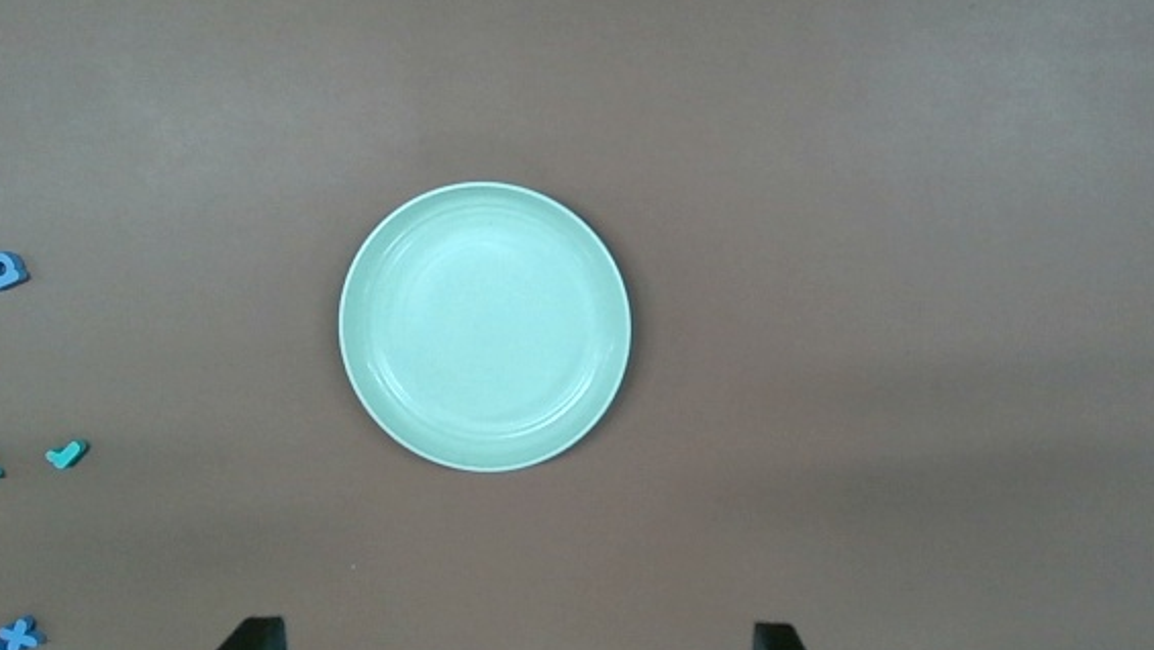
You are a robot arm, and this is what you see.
Is the green plate's width bigger than 0.1 m?
=> yes
